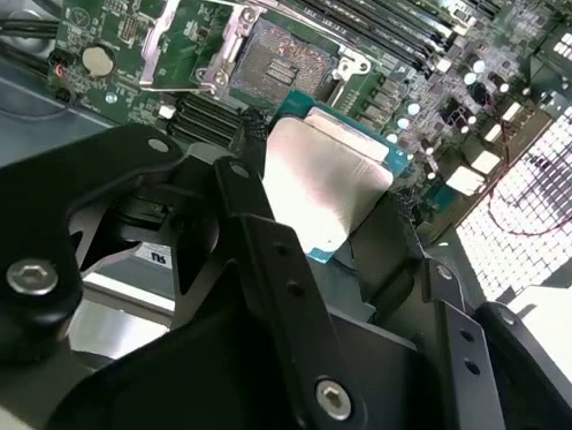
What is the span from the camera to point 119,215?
0.100 metres

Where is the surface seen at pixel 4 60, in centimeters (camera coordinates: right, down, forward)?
(-20.1, -11.0, 32.0)

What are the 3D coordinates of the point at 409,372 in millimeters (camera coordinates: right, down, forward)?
(22, 29, 83)

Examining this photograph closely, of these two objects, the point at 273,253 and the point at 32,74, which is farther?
the point at 32,74

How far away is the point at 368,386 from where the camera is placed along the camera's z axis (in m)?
0.076

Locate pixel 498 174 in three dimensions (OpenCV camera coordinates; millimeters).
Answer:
(147, -28, 315)

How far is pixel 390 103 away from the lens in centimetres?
31.9

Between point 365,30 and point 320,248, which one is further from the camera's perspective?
point 365,30

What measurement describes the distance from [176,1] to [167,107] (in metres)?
0.085

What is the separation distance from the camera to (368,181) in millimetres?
148

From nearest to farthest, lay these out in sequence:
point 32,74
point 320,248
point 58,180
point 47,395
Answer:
point 47,395 < point 58,180 < point 320,248 < point 32,74

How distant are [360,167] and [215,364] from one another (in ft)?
0.308

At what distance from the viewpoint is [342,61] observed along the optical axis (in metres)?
0.299

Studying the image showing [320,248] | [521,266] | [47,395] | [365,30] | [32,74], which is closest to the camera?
[47,395]

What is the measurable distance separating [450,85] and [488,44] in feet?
0.112

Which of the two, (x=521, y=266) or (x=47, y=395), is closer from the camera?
(x=47, y=395)

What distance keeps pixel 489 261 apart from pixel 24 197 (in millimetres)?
283

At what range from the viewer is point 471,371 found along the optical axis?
83 millimetres

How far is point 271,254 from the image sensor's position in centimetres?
8.3

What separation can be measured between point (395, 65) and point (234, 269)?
25.8 cm

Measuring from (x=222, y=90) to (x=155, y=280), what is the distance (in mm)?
143

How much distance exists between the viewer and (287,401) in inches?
2.41

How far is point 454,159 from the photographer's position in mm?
331
